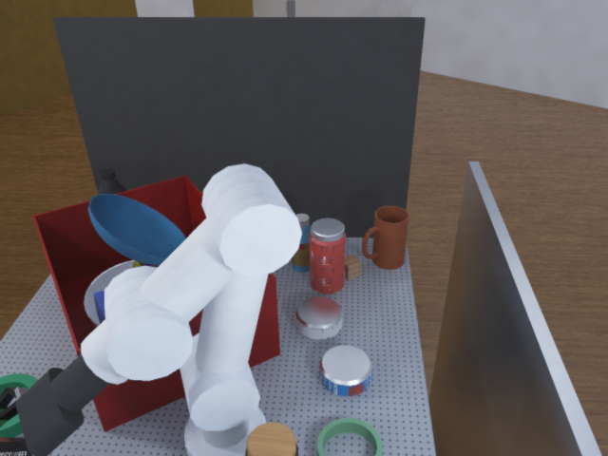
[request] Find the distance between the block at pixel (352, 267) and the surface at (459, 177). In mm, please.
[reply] approximately 1895 mm
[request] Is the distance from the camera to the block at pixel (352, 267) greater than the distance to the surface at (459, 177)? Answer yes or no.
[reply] no
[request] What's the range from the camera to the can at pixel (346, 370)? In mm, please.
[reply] approximately 864 mm
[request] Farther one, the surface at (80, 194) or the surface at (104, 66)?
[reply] the surface at (80, 194)
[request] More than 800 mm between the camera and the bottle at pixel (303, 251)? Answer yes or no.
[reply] yes
